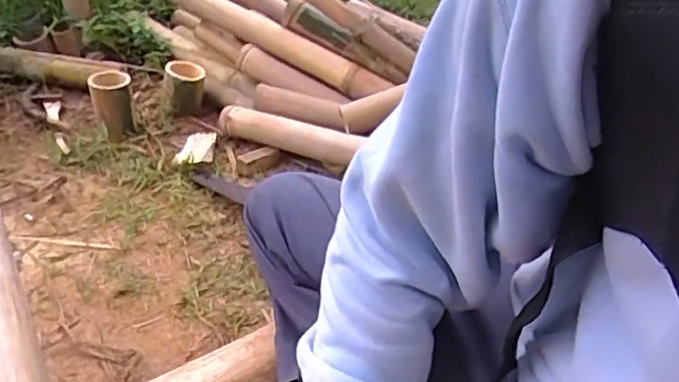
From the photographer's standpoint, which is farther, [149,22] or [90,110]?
[149,22]

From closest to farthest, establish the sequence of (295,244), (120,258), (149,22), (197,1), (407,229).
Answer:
(407,229) → (295,244) → (120,258) → (197,1) → (149,22)

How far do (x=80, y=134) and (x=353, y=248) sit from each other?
895 mm

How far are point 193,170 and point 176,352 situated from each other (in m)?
0.410

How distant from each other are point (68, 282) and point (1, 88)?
614 millimetres

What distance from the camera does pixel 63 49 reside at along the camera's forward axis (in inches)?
53.29

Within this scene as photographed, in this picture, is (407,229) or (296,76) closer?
(407,229)

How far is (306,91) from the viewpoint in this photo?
1.170m

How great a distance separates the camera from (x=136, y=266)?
0.901 metres

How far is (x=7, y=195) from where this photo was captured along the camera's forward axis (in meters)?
0.982

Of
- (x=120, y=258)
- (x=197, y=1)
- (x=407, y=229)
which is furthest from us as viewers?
(x=197, y=1)

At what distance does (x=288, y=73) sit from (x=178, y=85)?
23.0 centimetres

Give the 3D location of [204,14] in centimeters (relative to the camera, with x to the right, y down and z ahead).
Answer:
(-29.4, -38.4, 127.3)

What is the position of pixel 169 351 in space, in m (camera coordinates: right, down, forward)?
(-0.228, 0.214, 0.781)

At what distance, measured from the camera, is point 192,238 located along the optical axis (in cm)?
96.9

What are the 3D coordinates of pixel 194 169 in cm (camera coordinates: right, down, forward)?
(-27.4, -4.1, 110.0)

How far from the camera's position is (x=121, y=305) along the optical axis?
83.3 centimetres

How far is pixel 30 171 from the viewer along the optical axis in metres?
1.052

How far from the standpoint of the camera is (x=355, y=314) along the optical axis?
0.430 m

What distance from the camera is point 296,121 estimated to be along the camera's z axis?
111.8 centimetres

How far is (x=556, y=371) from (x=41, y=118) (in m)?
1.121

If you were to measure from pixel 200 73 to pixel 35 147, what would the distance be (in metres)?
0.352
